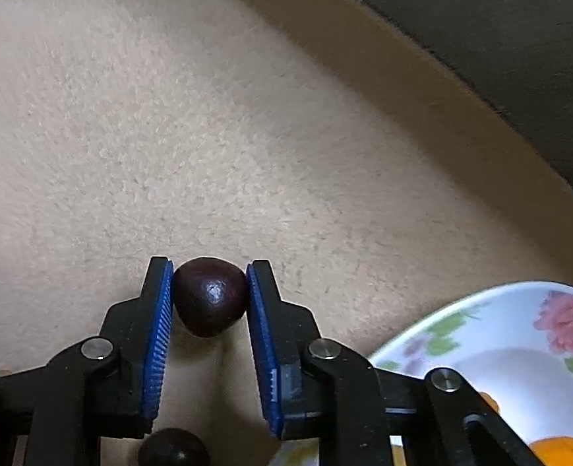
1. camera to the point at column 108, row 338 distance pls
Approx. 3.2 inches.
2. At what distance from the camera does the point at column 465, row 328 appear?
Approx. 4.8 inches.
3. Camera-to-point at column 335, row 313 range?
Approx. 5.8 inches.
